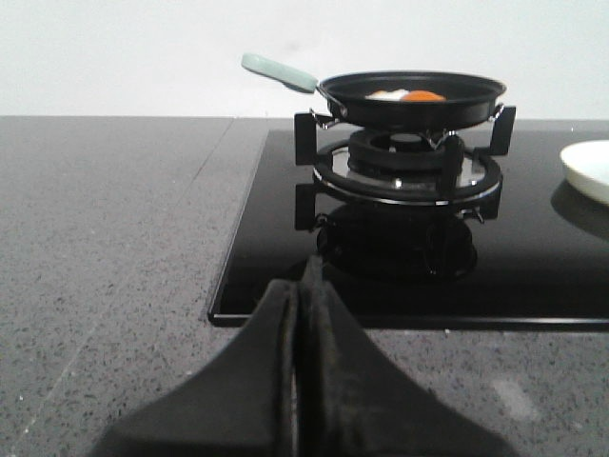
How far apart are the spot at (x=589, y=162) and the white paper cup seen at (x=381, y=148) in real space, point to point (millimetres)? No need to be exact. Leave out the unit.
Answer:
can't see any white paper cup
